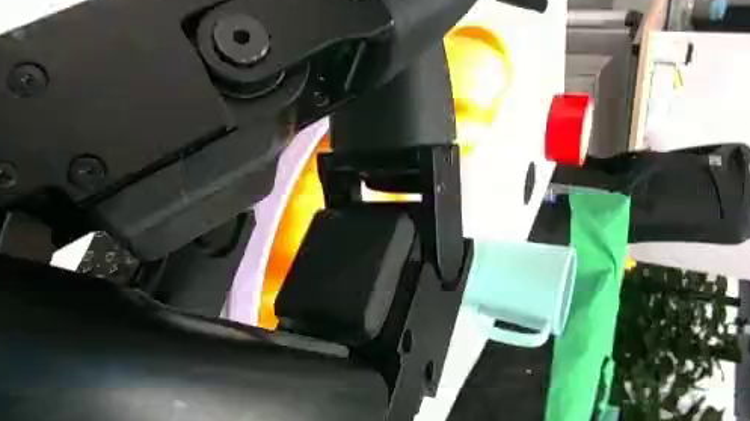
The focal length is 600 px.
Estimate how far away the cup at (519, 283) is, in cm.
52.4
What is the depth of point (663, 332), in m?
4.128
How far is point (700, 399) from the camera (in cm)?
403.8
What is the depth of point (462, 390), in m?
0.973
